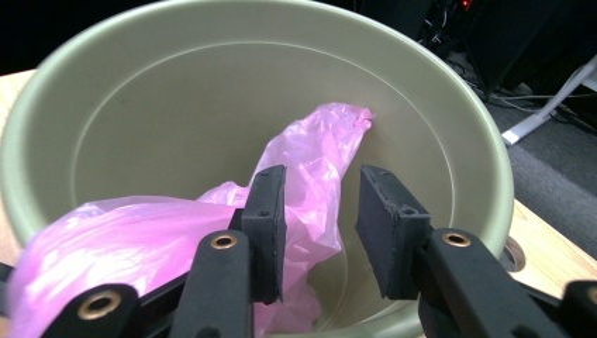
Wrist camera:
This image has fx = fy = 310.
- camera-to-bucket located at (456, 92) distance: 172 mm.
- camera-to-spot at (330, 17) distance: 210 mm.
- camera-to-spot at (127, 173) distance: 186 mm.
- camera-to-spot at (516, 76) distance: 1601 mm.
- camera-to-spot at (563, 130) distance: 1598 mm.
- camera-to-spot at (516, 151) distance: 1448 mm.
